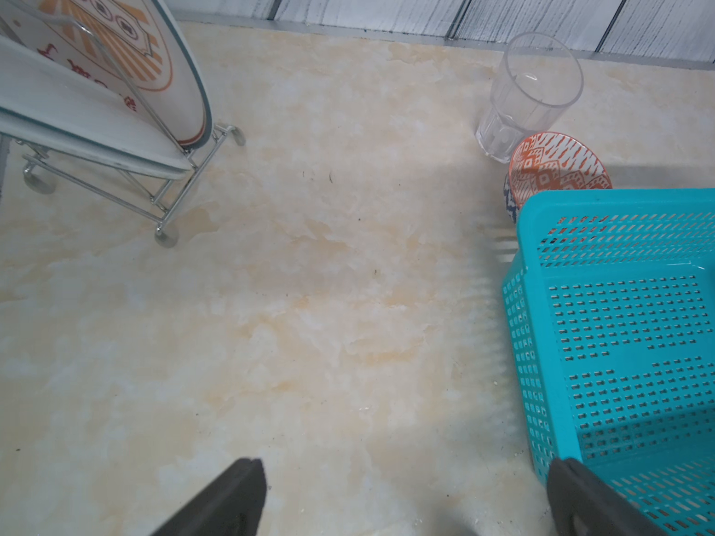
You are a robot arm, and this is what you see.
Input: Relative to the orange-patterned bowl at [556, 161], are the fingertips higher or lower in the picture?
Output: lower
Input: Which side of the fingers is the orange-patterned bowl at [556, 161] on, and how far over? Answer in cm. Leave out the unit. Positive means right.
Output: 17.1
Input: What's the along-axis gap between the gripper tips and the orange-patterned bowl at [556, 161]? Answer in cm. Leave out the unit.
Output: 28.8
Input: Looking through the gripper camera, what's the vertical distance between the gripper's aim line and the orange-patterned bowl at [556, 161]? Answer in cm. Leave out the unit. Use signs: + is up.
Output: 5.2
